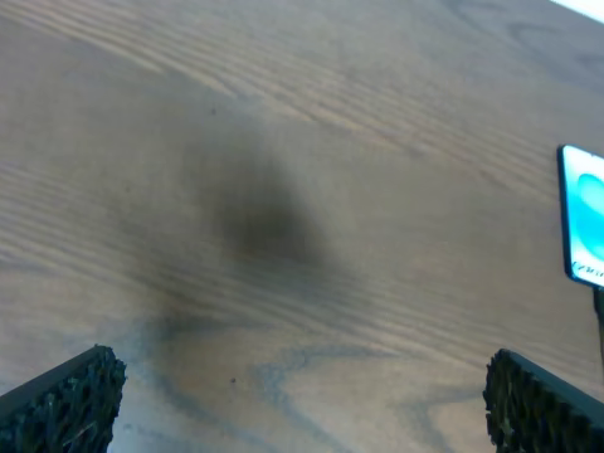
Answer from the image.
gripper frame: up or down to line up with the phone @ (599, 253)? To aim directly at the phone @ (599, 253), the end effector must shift, in its own frame, down.
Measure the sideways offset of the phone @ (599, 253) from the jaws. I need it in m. The side offset from the fingertips to the phone @ (599, 253) works out to 0.28 m to the right.
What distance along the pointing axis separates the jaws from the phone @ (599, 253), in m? The forward offset of the phone @ (599, 253) from the gripper's fingertips along the tool axis is 0.27 m.
